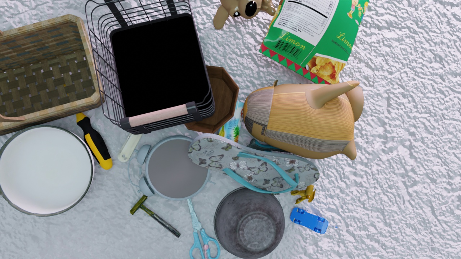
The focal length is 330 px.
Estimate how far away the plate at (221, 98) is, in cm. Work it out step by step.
Opposite edges: (224, 68), (200, 132)
Physical span across the view ≈ 12.8 cm
Span in pixels = √((224 - 200)² + (132 - 68)²) = 68 px
Distance from the camera = focal length · physical span / span in pixels = 330 · 12.8 / 68 = 62.1 cm
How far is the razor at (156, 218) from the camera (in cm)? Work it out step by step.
Opposite edges: (137, 201), (179, 237)
Physical span across the view ≈ 10.5 cm
Span in pixels = √((179 - 137)² + (237 - 201)²) = 55 px
Distance from the camera = focal length · physical span / span in pixels = 330 · 10.5 / 55 = 63.0 cm
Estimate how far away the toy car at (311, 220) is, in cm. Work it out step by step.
Opposite edges: (291, 212), (327, 227)
Physical span across the view ≈ 8.1 cm
Span in pixels = √((327 - 291)² + (227 - 212)²) = 39 px
Distance from the camera = focal length · physical span / span in pixels = 330 · 8.1 / 39 = 68.5 cm
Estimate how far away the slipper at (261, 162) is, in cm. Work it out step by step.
Opposite edges: (189, 148), (316, 181)
Physical span across the view ≈ 24.2 cm
Span in pixels = √((316 - 189)² + (181 - 148)²) = 131 px
Distance from the camera = focal length · physical span / span in pixels = 330 · 24.2 / 131 = 61.0 cm
